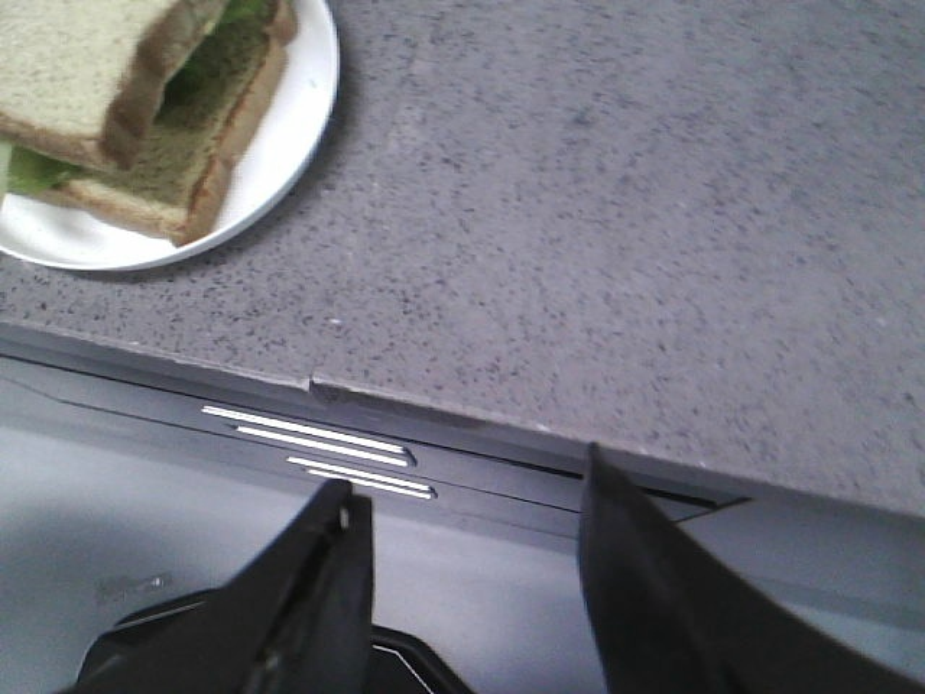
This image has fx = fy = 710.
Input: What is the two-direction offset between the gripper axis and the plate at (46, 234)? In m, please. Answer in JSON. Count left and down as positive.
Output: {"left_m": 0.181, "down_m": -0.001}
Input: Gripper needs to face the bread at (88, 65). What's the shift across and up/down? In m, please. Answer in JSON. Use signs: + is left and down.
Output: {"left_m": 0.135, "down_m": -0.069}
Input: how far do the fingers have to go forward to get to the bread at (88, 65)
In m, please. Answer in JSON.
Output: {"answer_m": 0.173}
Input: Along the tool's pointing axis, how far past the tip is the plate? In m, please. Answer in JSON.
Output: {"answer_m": 0.204}
